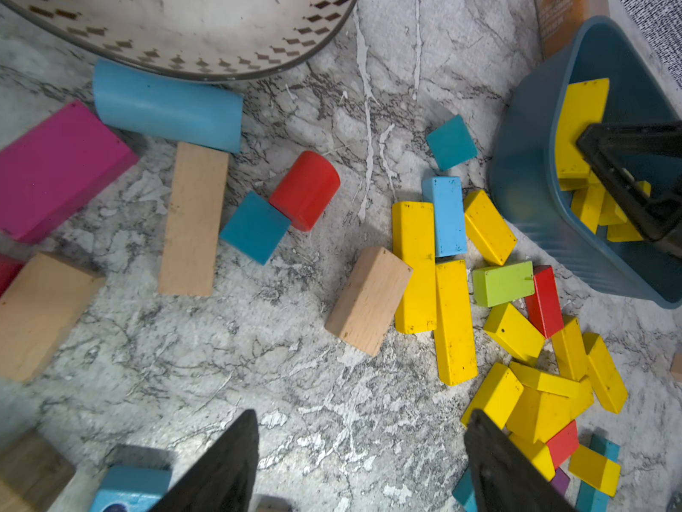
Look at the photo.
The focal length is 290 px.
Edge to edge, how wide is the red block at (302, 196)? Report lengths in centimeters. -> 2.7 centimeters.
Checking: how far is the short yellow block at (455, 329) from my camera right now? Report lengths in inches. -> 8.7 inches.
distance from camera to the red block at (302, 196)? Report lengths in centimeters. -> 16.0 centimeters.
